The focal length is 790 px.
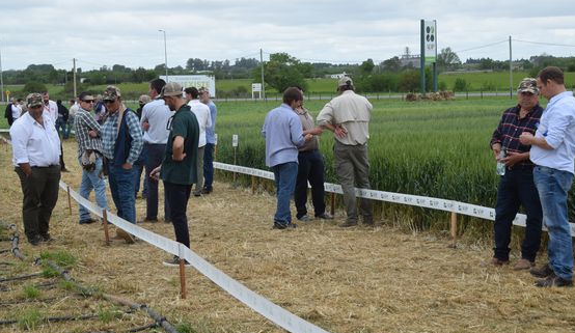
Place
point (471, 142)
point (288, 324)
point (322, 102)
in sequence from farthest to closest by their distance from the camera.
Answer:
point (322, 102), point (471, 142), point (288, 324)

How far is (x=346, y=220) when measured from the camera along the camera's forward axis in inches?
413

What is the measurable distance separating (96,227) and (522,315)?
656cm

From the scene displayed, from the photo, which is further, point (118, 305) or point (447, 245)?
point (447, 245)

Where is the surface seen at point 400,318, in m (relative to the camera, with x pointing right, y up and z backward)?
(0.86, -1.16, -6.03)

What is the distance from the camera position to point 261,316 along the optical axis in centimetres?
618

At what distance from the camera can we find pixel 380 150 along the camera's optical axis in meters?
11.4

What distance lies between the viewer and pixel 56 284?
7.37 m

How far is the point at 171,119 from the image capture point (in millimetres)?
7915

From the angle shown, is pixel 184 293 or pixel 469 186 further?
pixel 469 186

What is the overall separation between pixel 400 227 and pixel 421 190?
1.87 ft

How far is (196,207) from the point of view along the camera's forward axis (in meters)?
12.5

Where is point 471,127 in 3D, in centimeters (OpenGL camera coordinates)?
(435, 93, -1866)

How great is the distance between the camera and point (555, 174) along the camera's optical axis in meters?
6.88

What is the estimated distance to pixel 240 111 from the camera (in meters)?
52.8

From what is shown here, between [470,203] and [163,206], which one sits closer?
[470,203]

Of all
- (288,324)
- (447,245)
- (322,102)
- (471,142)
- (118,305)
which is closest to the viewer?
(288,324)

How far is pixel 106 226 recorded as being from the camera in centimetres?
942

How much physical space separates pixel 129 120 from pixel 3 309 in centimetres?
341

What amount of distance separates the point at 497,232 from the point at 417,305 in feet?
5.81

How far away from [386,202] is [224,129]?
1256cm

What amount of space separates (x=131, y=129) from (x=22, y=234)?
2.24m

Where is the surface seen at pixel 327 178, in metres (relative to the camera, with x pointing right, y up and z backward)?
(0.61, -0.19, -12.11)
